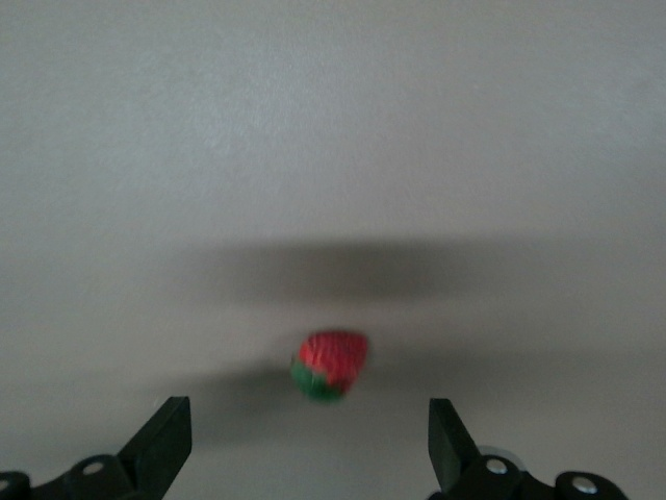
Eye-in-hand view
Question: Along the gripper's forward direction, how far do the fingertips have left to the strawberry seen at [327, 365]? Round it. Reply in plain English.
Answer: Ignoring sideways offset, the strawberry seen at [327, 365] is ahead of the fingertips along the gripper's axis by 2 centimetres.

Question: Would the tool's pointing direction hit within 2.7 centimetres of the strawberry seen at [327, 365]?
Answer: yes

